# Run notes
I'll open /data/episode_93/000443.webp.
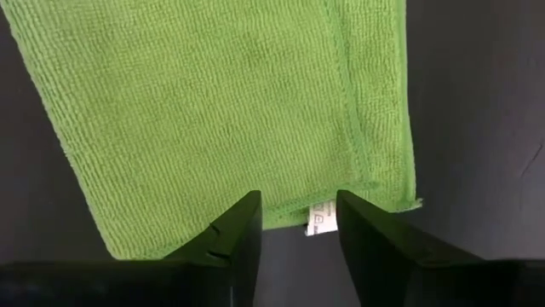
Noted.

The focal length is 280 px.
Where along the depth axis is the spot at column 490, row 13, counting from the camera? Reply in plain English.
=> 5.3 inches or so.
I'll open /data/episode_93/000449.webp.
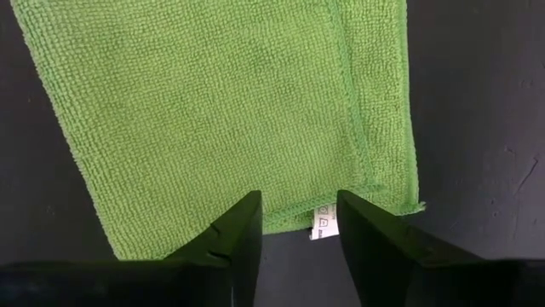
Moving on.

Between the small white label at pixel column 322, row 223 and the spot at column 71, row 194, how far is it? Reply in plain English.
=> Estimated: 4.9 inches.
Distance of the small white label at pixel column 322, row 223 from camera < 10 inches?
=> yes
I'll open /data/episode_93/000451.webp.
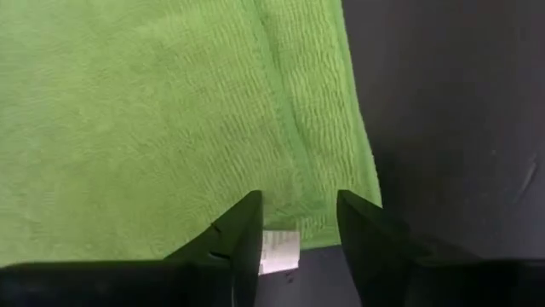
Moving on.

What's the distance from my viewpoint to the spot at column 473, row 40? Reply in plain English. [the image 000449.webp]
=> Looks like 5.5 inches.
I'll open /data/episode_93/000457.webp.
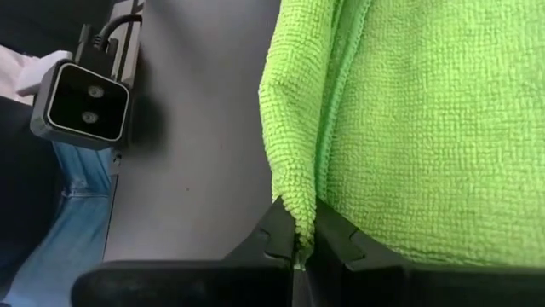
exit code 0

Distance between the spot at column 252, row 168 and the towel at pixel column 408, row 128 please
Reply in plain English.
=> The distance is about 2.7 inches.
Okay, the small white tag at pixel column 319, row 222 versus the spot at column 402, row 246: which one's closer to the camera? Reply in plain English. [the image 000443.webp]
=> Going with the spot at column 402, row 246.
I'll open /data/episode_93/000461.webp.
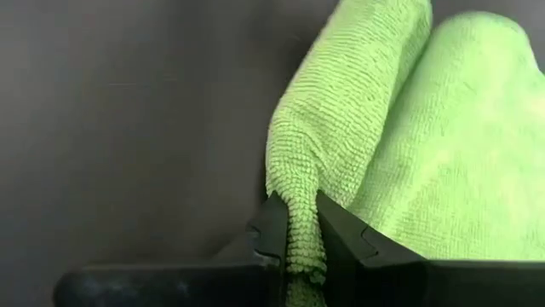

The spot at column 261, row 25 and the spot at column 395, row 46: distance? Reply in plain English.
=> I'd say 2.9 inches.
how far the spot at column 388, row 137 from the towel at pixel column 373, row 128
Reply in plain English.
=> Best guess: 0.9 inches.
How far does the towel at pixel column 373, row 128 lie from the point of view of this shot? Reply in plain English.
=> Looks like 4.4 inches.
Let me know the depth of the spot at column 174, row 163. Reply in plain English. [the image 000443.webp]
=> Looks like 5.2 inches.
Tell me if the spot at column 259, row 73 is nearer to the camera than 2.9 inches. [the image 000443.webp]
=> no
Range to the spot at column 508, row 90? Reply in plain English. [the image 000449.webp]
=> 5.8 inches, roughly.
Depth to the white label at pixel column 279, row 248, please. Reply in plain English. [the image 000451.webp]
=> Around 4.7 inches.
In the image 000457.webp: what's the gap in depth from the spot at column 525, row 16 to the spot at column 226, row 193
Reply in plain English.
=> My estimate is 1.9 inches.
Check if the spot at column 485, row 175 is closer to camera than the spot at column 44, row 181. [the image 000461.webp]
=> no
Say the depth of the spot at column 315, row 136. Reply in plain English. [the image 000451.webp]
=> I'd estimate 4.6 inches.
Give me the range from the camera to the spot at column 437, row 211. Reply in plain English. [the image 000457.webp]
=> 3.5 inches.
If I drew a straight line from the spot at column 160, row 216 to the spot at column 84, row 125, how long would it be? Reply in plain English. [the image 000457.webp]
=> They're about 3.0 inches apart.
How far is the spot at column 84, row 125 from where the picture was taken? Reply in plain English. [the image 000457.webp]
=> Somewhere near 6.8 inches.
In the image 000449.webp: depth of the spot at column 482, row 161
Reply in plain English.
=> Its depth is about 6.1 inches.
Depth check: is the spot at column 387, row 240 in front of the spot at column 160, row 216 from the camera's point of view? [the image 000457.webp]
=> yes
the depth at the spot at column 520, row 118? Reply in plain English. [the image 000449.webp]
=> About 6.0 inches.
